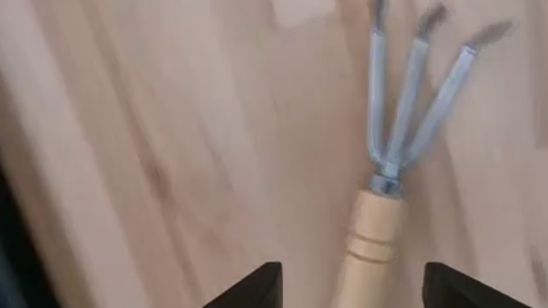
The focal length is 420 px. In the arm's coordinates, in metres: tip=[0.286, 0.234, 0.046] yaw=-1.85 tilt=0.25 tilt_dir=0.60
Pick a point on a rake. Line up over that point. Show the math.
Rake: pixel (356, 298)
Spot straight below the gripper: (370, 241)
Gap right in the picture ≈ -0.005 m
Gap up in the picture ≈ -0.023 m
Picture right, in the arm's axes = (cos(yaw), sin(yaw)) = (cos(-1.85), sin(-1.85)) = (-0.276, -0.961)
Picture up, in the arm's axes = (-sin(yaw), cos(yaw)) = (0.961, -0.276)
Move = gap right * picture right + gap up * picture up = -0.005 * (-0.276, -0.961) + (-0.023) * (0.961, -0.276) = (-0.021, 0.011) m
New position = tip + move = (0.286, 0.234) + (-0.021, 0.011) = (0.265, 0.245) m
Length of the move = sqrt((-0.021)^2 + 0.011^2) = 0.024 m
Lined up before moving (within 0.02 m)? 0.024 >= 0.02, so no
